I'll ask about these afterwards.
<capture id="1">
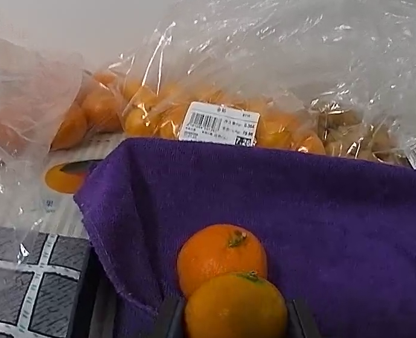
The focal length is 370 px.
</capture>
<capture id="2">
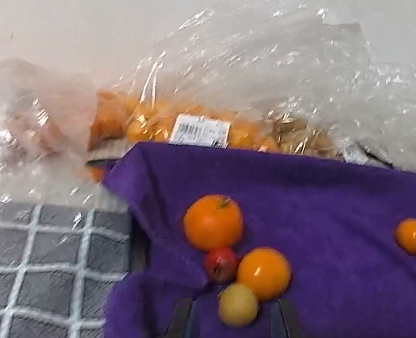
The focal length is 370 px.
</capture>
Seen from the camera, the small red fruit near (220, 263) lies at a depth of 238 millimetres.
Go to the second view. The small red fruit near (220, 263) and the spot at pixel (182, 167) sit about 113 millimetres from each other.
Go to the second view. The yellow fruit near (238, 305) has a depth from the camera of 208 millimetres.
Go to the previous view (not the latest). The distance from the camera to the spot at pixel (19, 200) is 210 millimetres.
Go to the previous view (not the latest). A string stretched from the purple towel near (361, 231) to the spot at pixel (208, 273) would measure 130 millimetres.
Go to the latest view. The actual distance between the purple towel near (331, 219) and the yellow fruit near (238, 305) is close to 161 millimetres.
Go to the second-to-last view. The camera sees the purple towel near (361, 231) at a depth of 233 millimetres.
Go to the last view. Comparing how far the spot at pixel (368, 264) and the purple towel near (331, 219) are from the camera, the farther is the purple towel near (331, 219).
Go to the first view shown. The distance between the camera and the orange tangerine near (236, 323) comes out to 98 millimetres.
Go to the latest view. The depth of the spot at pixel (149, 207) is 265 millimetres.
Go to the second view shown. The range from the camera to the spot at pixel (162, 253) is 240 millimetres.
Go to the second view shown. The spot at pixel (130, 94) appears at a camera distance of 398 millimetres.
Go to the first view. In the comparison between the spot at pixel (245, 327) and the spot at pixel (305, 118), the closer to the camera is the spot at pixel (245, 327).
